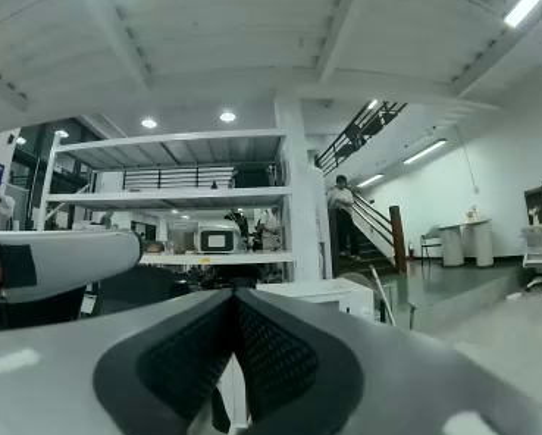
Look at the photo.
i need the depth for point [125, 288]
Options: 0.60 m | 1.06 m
1.06 m
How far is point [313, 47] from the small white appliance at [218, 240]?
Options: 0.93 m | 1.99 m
1.99 m
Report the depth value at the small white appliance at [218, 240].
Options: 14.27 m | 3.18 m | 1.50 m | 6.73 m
1.50 m
